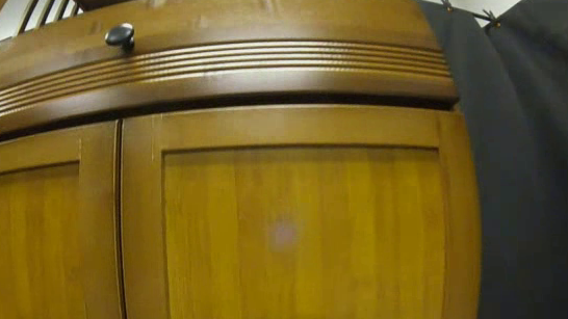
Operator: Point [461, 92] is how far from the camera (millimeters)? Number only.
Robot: 906
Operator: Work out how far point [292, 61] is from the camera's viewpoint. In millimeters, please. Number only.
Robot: 261
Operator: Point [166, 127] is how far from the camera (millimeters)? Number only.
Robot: 235
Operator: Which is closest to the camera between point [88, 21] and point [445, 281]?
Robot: point [445, 281]
